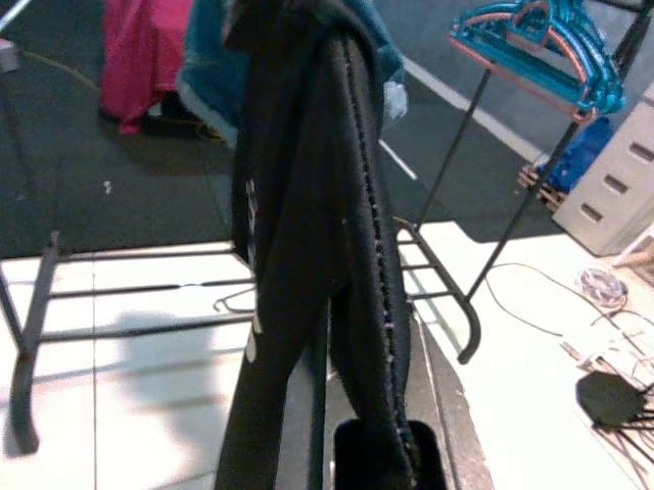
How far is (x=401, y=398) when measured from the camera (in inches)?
2.67

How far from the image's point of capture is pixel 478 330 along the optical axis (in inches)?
40.97

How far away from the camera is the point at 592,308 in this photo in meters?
1.308

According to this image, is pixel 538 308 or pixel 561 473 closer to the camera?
pixel 561 473

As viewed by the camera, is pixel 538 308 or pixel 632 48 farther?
pixel 538 308

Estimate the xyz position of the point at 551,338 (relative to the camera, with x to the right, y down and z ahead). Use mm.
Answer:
(624, 264, 1163)

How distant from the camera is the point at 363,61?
0.093 meters

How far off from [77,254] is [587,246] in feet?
5.900

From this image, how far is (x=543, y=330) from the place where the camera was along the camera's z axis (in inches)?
46.53

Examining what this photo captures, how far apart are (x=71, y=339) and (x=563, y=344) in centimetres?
122.3

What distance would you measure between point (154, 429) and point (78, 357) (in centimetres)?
22.0

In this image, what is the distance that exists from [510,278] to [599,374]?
1.184 ft

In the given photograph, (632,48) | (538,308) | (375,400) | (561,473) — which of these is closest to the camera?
(375,400)

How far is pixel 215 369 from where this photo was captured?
2.815 ft

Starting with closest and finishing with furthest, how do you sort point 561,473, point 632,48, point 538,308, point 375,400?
point 375,400 → point 632,48 → point 561,473 → point 538,308

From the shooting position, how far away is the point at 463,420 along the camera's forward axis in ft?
0.223

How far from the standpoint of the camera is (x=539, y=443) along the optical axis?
91.5cm

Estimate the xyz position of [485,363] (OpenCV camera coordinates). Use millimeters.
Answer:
(392, 300, 1041)

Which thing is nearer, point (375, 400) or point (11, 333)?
point (375, 400)

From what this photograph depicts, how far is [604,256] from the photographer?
1.636m

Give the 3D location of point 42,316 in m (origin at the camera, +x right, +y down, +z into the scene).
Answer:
(-0.579, 0.145, 0.828)

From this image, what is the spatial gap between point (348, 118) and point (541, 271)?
1.504m

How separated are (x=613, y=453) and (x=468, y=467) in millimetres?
1153
